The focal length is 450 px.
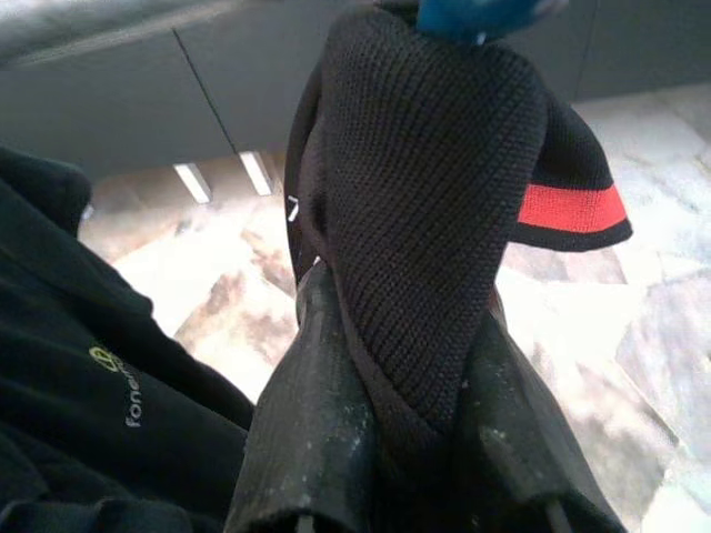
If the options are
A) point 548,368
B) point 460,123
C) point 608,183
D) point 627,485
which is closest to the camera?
point 460,123

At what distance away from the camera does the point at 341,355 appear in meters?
0.06

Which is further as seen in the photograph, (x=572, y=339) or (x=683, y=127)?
(x=683, y=127)

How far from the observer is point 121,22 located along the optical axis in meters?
0.81

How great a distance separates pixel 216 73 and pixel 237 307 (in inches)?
19.61

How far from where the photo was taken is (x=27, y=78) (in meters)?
0.88

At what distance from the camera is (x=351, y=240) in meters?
0.06

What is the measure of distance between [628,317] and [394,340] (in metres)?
0.93

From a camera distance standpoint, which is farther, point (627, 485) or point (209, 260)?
point (209, 260)

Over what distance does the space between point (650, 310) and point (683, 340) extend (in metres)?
0.07

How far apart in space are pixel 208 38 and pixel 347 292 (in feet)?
2.99

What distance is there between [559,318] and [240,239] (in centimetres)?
77.5

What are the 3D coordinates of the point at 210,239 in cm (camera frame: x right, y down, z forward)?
(-38.8, -7.6, 118.2)

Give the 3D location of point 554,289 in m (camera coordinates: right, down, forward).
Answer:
(0.398, 0.043, 0.894)

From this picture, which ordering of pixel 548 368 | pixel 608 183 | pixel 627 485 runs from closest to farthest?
1. pixel 608 183
2. pixel 627 485
3. pixel 548 368

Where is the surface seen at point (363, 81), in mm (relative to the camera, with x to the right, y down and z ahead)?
(1, -25, 60)

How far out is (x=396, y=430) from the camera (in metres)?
0.06

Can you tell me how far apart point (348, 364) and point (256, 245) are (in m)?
1.11

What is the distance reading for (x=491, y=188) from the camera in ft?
0.19

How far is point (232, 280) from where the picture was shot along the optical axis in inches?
42.59

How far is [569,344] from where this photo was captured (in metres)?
0.82

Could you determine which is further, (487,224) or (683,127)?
(683,127)

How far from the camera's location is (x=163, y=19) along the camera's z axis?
801 mm
